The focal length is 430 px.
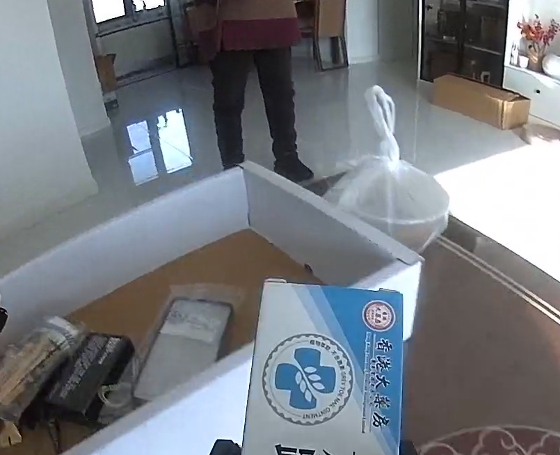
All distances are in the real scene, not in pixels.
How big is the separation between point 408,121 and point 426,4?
1.340 meters

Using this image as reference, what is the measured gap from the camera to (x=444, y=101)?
112.56 inches

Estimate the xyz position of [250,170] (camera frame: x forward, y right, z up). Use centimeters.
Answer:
(60.9, -4.2, 8.2)

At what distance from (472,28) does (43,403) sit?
3.514 m

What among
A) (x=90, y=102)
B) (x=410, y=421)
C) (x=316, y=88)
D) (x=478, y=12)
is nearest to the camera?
(x=410, y=421)

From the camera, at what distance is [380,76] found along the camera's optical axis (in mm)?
3898

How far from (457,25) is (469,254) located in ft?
10.361

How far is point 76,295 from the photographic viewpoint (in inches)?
19.94

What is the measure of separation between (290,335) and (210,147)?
8.145 ft

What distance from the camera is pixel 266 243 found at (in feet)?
2.069

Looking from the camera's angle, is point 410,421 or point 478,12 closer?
point 410,421

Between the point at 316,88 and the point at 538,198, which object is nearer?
the point at 538,198

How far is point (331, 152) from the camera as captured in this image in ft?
7.554

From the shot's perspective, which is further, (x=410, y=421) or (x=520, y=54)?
(x=520, y=54)

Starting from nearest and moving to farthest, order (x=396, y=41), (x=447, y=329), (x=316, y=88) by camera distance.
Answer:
1. (x=447, y=329)
2. (x=316, y=88)
3. (x=396, y=41)

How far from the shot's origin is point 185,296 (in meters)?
0.542

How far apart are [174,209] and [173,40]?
5228 millimetres

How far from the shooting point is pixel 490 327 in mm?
452

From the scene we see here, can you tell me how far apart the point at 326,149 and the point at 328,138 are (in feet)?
0.612

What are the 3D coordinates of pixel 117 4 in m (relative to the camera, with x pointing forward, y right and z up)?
(4.355, -1.900, 2.768)

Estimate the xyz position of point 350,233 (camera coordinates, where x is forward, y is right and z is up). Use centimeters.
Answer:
(45.8, 7.6, -0.5)

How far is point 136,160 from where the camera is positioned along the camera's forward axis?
8.287 feet

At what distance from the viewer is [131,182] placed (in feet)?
7.341
